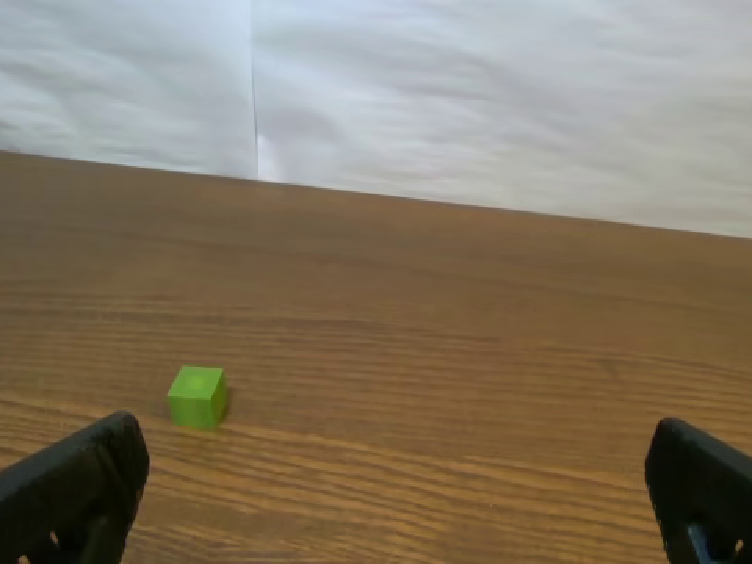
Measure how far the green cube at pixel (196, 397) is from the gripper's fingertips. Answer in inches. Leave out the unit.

9.5

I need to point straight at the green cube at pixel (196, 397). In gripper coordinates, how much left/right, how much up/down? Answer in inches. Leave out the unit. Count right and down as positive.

(-4.8, 5.1)

